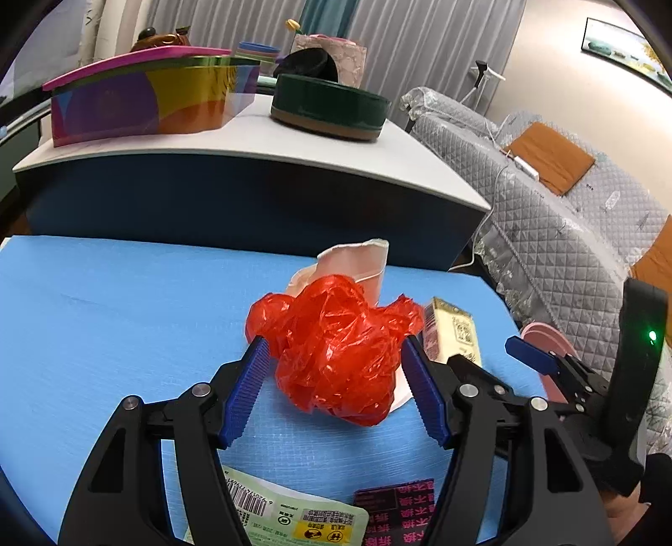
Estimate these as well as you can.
Depth reading at the surface at (248,114)? A rough figure will do. Answer: 10 in
Need the closer of the surface at (549,204) and the surface at (155,184) to the camera. Answer: the surface at (155,184)
Find the depth of the surface at (465,140). A rough figure will do. Answer: 37 in
Which is more close to camera, the surface at (526,261) or the surface at (282,211)? Answer: the surface at (282,211)
Please report the distance between the lens and the surface at (153,357). A rough figure will do. Answer: 6 in
Distance from the surface at (153,357) to the surface at (282,211)? A rough figure will do. Answer: 6 in
